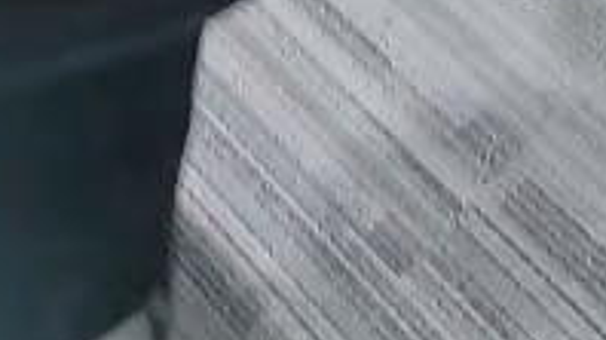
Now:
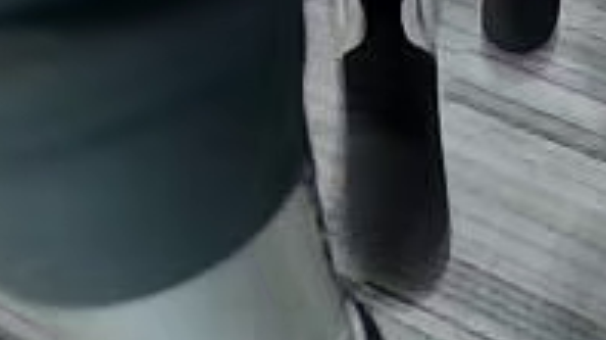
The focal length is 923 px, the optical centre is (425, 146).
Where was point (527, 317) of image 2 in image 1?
out of view
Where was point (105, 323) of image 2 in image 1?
moved
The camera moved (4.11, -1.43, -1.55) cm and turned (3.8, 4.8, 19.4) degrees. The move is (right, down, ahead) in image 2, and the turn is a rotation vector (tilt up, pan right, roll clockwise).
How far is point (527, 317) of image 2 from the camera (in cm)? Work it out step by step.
In image 1: out of view, so can't triangulate
Estimated depth ≈ 57.8 cm
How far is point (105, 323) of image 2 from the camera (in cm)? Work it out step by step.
In image 1: it moved, so can't triangulate
Estimated depth ≈ 11.2 cm
